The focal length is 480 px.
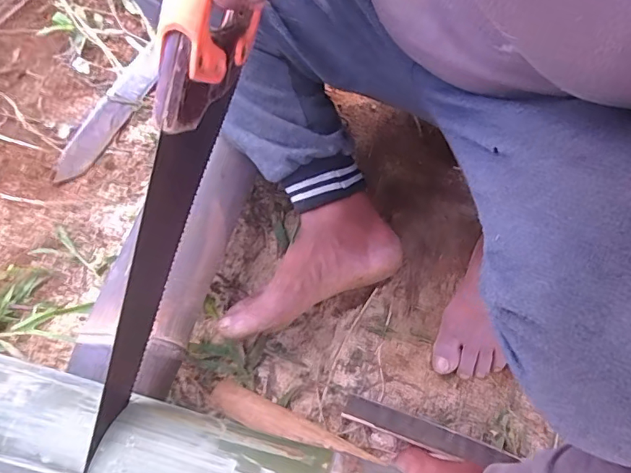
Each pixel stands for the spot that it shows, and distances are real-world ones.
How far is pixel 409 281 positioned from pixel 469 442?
195 millimetres

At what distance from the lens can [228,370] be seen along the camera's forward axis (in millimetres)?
584

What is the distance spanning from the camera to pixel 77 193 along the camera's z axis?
68.0 cm

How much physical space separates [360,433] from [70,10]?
27.79 inches

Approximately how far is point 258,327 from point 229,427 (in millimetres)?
148

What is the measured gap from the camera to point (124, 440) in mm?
367

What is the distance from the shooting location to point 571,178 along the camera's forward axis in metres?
0.224

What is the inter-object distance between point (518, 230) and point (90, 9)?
2.473 ft

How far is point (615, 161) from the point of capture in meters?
0.213

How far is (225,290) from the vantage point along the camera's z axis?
0.622 metres

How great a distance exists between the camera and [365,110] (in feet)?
2.197

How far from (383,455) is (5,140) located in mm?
655

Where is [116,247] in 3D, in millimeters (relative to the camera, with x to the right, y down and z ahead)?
(-251, 14, 655)

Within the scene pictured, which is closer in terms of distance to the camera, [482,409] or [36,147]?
[482,409]

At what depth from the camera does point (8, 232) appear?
2.220 ft

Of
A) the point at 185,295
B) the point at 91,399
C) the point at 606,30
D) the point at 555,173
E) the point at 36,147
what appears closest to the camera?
the point at 606,30

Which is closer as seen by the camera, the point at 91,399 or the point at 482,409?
the point at 91,399

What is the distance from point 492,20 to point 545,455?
25.8cm

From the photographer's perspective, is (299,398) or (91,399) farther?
(299,398)

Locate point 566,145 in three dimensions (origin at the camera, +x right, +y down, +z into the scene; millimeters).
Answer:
(134, -48, 243)

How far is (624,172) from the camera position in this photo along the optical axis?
0.666 ft

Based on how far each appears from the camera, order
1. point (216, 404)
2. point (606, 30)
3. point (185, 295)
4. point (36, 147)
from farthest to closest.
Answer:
point (36, 147)
point (216, 404)
point (185, 295)
point (606, 30)

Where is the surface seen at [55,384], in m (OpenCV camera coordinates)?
(-0.197, 0.115, 0.399)
